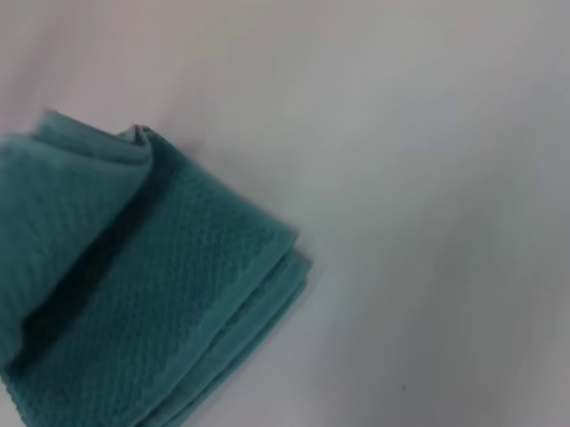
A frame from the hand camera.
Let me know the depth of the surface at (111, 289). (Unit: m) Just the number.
0.140
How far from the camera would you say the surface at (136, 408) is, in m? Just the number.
0.131
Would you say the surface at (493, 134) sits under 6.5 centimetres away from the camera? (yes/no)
no
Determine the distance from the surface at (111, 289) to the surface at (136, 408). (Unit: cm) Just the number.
2.9
